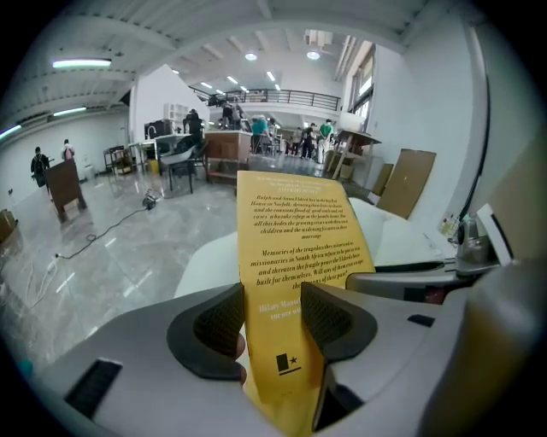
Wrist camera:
depth at the spot at pixel x=381, y=249 (cm): 35
nearer item, the spot at pixel x=304, y=118 vs the spot at pixel x=302, y=199: spot at pixel x=302, y=199
depth at the spot at pixel x=193, y=175 (cm): 208
the spot at pixel x=343, y=176 depth (cm): 243
farther one between the spot at pixel x=276, y=111 and the spot at pixel x=267, y=270: spot at pixel x=276, y=111
the spot at pixel x=267, y=270 / the spot at pixel x=304, y=118 distance (cm): 718
